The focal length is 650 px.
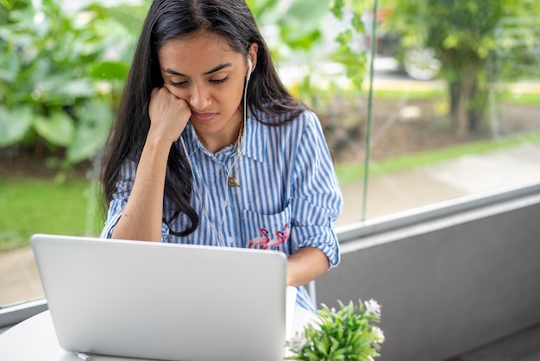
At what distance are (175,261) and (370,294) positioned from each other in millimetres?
1319

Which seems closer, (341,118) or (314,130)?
(314,130)

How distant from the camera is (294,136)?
1596mm

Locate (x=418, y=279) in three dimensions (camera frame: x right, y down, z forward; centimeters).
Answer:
(54, 36, 235)

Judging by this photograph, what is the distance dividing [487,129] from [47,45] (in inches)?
96.0

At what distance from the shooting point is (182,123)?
4.88 feet

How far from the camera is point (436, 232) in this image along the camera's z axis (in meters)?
2.33

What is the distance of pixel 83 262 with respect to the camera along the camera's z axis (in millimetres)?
1064

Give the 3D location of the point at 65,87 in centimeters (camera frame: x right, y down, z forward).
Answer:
(-91, -41, 291)

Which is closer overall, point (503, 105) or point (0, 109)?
point (0, 109)

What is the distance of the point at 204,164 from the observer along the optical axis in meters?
1.59

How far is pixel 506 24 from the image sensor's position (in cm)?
342

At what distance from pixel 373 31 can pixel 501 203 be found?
0.89 m

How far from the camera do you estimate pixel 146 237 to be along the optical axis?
55.2 inches

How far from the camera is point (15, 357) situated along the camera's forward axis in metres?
1.22

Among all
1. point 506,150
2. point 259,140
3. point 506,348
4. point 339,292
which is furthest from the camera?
point 506,150

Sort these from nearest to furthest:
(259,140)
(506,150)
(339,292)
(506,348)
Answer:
(259,140)
(339,292)
(506,348)
(506,150)

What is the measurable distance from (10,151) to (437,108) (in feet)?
8.37

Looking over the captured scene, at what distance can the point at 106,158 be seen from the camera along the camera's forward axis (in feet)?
5.21

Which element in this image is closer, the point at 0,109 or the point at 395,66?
the point at 0,109

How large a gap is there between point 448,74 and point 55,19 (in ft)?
7.74

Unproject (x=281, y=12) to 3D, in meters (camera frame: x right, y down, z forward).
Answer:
(0.06, -0.85, 3.30)

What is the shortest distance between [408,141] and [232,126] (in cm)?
254
